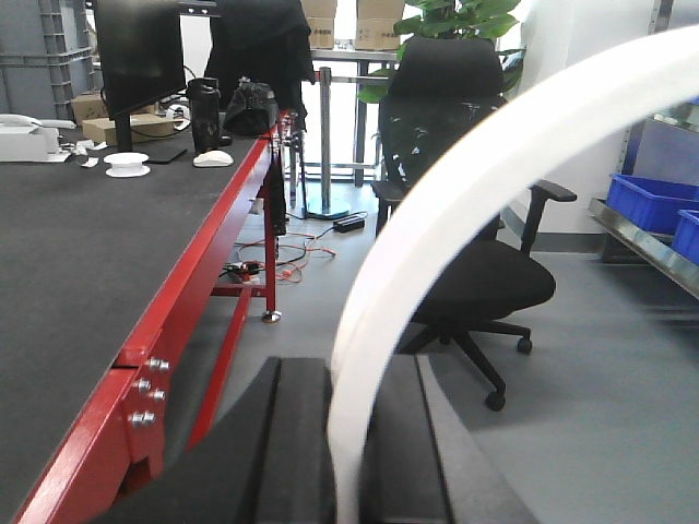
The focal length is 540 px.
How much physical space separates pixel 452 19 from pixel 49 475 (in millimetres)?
2820

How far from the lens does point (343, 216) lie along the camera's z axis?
3.091m

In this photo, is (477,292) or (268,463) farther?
(477,292)

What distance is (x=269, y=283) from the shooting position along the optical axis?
6.679 ft

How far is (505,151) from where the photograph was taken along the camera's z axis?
0.258ft

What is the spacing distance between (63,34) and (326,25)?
1.418m

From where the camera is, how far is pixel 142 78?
4.471ft

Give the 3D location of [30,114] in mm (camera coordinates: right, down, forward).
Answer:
(-992, -400, 1772)

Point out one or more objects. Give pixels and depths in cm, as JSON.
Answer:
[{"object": "monitor", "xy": [137, 49], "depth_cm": 131.6}]

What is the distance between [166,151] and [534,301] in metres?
1.155

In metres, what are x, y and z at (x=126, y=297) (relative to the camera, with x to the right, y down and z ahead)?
(-0.298, 0.086, 0.772)

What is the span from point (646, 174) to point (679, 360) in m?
1.028

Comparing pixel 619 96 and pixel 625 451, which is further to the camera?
pixel 625 451

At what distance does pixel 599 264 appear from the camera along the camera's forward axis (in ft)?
8.580

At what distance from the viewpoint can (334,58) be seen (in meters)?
2.878

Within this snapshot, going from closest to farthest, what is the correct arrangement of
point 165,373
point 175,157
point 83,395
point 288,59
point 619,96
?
point 619,96 < point 83,395 < point 165,373 < point 175,157 < point 288,59

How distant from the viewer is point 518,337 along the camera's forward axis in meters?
2.046

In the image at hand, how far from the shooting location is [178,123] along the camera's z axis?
5.887 feet
